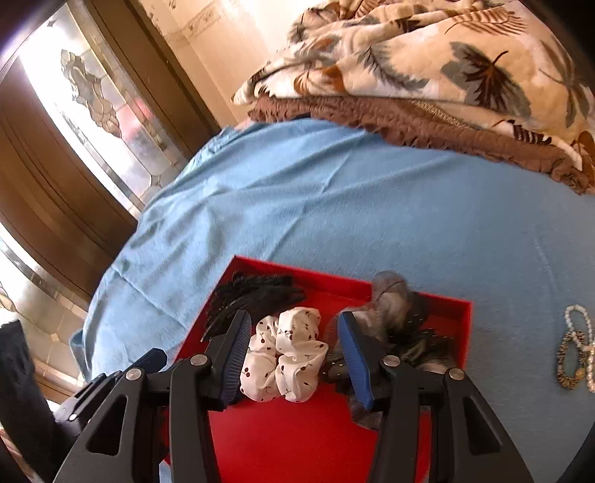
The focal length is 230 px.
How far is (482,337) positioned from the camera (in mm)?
139

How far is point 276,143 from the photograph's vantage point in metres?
0.433

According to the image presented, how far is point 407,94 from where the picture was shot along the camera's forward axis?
0.816 ft

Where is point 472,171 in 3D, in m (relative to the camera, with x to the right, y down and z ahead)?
(0.258, -0.125, 0.238)

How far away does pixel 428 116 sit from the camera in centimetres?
26.7

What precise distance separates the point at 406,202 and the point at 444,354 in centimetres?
19.1

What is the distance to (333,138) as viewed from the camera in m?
0.363

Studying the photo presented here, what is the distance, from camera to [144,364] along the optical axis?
142mm

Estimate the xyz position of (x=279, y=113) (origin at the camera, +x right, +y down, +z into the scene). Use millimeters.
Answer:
(-35, -358, 483)

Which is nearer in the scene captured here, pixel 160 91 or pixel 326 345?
pixel 326 345

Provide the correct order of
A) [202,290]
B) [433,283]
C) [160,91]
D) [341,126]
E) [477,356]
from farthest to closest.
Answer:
[160,91]
[341,126]
[202,290]
[433,283]
[477,356]

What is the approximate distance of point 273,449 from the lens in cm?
14.4

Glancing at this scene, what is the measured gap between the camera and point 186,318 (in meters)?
0.262

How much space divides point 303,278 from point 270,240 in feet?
0.321

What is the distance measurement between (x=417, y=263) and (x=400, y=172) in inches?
5.74

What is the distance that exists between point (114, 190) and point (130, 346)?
72.8 centimetres

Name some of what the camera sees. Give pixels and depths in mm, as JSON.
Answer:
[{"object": "white scrunchie", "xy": [290, 349], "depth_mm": 150}, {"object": "grey scrunchie", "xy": [398, 308], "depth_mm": 137}, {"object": "tray", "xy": [298, 438], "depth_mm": 145}]

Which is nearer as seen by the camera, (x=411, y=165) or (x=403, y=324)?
(x=403, y=324)
